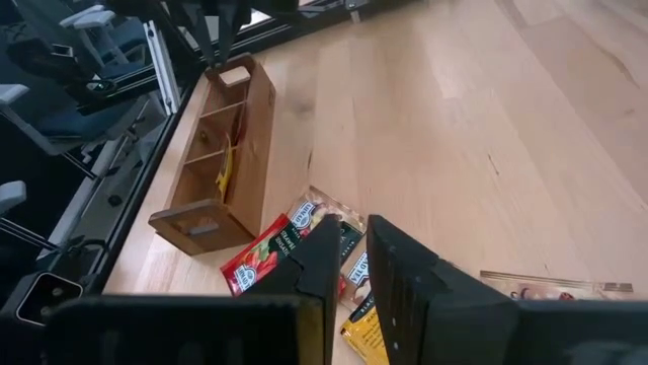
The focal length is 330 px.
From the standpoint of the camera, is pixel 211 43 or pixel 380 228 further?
pixel 211 43

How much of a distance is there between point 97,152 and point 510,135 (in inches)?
110.70

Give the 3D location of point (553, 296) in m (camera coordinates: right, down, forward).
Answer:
(0.137, 0.069, 0.193)

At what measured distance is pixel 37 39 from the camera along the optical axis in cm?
56.7

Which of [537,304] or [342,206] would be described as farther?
[342,206]

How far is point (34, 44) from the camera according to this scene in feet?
1.88

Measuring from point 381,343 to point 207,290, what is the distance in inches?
6.44

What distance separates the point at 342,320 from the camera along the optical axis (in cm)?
23.1

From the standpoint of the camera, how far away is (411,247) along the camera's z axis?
8.1 cm

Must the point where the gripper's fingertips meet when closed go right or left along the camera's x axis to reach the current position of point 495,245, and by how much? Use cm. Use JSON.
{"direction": "right", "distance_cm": 11.0}

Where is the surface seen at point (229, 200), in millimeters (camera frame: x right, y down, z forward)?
(-80, 17, 282)

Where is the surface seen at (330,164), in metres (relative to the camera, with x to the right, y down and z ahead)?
(0.008, -0.016, 0.335)

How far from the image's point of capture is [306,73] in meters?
0.47

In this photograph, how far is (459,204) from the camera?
0.841ft

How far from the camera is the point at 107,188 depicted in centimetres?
220.4

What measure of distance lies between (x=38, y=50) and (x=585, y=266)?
0.82 meters

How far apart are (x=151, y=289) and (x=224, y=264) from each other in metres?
0.08

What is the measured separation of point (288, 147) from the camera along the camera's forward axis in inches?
14.85

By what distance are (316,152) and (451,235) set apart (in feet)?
0.55

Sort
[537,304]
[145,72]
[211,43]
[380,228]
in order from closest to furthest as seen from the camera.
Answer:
[537,304] → [380,228] → [211,43] → [145,72]

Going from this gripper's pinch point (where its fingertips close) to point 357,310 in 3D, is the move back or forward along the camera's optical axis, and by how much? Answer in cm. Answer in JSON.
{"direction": "forward", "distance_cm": 11.9}

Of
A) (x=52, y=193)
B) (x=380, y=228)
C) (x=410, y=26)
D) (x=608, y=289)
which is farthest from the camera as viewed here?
(x=52, y=193)

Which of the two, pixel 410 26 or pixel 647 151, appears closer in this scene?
pixel 647 151

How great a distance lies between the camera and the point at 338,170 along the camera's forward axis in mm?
326

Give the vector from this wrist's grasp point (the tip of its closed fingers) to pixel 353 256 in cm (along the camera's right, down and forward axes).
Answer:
(1.4, 4.0, 14.6)

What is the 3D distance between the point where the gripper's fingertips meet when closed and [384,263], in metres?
0.03

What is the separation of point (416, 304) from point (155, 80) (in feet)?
2.22
